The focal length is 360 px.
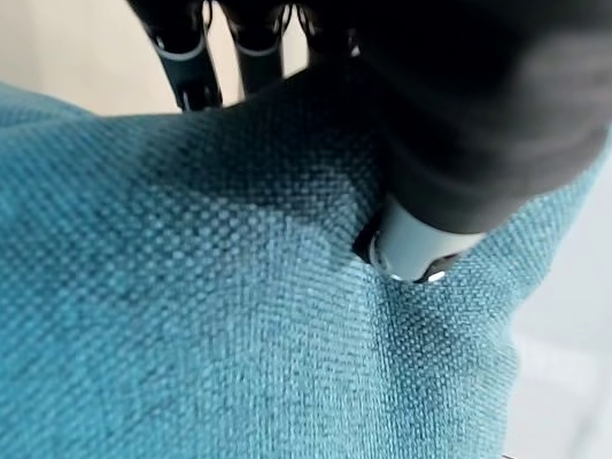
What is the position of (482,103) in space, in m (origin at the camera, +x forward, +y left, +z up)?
(0.053, -0.025, 0.018)

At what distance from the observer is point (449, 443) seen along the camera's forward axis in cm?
11.2

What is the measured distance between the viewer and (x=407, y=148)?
7.0 cm

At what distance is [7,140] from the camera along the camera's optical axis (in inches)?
3.22

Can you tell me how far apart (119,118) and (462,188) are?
3.16 inches

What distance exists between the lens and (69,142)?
0.082 m

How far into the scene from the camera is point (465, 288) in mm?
112

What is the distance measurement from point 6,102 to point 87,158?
5.0cm

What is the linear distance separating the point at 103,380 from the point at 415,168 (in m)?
0.080

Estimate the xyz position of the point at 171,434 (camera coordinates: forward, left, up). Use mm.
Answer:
(83, 32, -48)

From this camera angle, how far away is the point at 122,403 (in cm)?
7.9

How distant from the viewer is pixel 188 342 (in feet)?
0.273

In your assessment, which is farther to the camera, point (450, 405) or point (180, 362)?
point (450, 405)

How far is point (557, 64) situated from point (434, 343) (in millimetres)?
85

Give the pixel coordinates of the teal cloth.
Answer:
[159, 326]

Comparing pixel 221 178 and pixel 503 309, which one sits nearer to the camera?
pixel 221 178

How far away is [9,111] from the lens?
10.2cm

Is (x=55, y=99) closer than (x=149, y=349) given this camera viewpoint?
No
